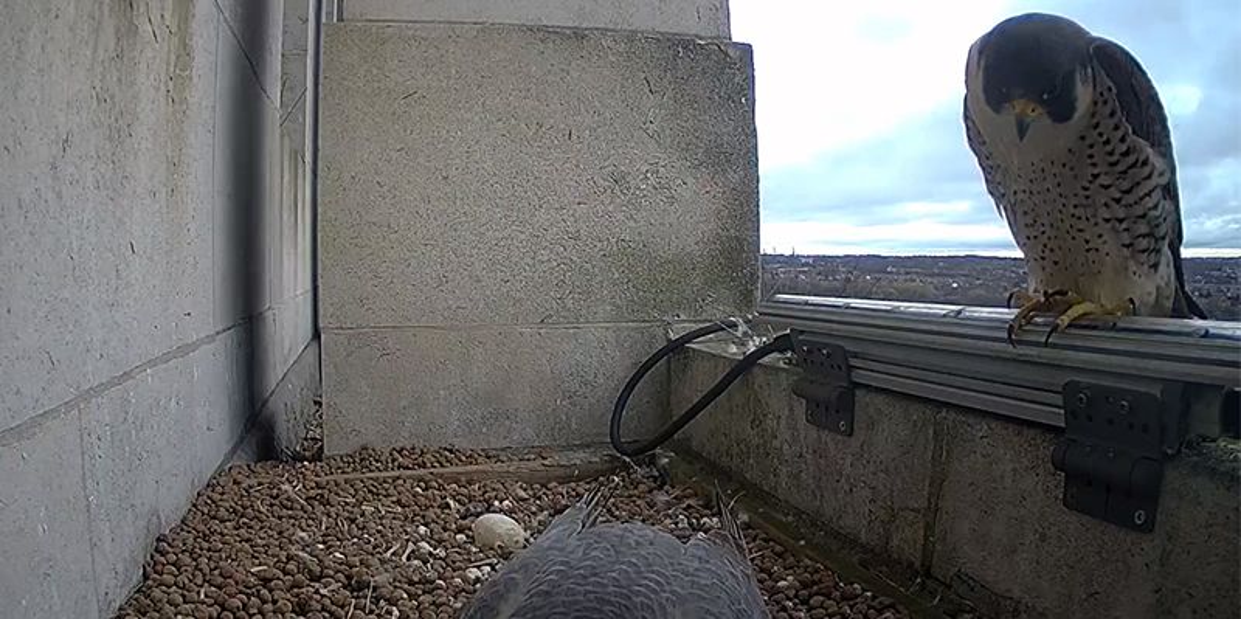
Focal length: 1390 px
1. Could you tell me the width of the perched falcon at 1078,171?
approximately 0.6 feet
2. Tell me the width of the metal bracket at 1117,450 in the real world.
approximately 0.3 feet
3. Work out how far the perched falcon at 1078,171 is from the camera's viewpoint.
approximately 4.8 feet
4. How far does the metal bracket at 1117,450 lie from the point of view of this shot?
approximately 4.0 feet
